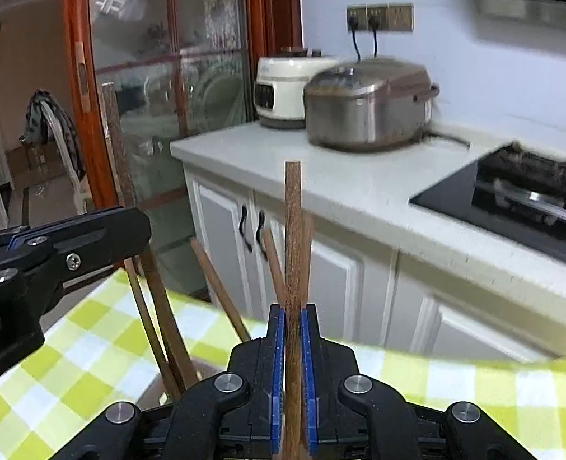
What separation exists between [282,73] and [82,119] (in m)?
0.634

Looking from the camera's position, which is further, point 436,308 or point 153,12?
point 153,12

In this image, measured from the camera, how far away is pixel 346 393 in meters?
0.076

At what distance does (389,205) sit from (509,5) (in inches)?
24.30

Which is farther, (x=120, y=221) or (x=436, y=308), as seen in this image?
(x=436, y=308)

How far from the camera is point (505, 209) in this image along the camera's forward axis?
0.484 meters

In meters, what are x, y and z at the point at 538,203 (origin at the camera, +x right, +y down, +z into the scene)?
(0.439, -0.047, 0.477)

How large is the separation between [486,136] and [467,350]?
2.094 feet

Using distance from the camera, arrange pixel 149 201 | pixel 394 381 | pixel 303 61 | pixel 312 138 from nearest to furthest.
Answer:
1. pixel 394 381
2. pixel 312 138
3. pixel 303 61
4. pixel 149 201

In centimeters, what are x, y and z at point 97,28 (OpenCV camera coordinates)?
(-59.1, -63.8, 84.5)

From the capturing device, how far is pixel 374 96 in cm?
70.0

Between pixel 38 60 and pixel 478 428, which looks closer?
pixel 478 428

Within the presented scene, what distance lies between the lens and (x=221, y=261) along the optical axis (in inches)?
42.19

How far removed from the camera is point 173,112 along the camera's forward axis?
3.802ft

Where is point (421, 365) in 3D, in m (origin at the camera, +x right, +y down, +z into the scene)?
(0.162, 0.159, 0.363)

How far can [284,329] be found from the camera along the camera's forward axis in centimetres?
10.7

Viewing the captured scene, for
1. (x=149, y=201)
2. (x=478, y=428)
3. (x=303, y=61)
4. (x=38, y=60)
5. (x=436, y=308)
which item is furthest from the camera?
(x=38, y=60)

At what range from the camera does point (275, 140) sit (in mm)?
946

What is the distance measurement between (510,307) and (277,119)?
0.825m

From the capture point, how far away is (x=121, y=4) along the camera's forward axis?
2.835 feet

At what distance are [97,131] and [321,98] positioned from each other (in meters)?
0.696

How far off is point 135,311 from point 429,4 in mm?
1065

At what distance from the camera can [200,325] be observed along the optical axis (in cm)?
45.1
